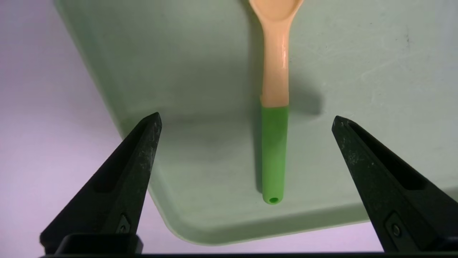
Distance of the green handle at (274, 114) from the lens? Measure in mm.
120 mm
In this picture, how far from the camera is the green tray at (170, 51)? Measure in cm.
11.5 cm
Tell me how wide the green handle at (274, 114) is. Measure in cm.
1.4 cm
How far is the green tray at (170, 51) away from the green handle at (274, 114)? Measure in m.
0.061 m
